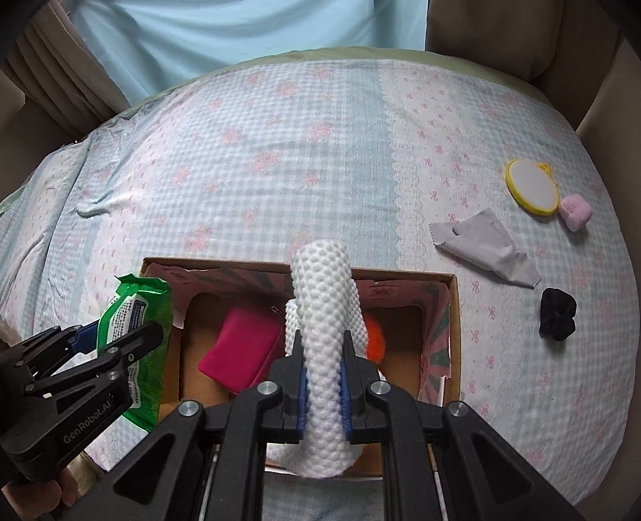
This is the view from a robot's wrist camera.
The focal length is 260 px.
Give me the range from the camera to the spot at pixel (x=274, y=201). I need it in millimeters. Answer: 353
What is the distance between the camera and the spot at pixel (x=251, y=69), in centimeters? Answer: 49.2
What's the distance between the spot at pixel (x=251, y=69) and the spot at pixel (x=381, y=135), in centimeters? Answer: 40.8
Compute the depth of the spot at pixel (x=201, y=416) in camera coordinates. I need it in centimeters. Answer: 6.2
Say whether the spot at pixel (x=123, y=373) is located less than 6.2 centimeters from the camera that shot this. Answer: no
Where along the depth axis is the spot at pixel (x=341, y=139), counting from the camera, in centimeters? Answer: 37.5
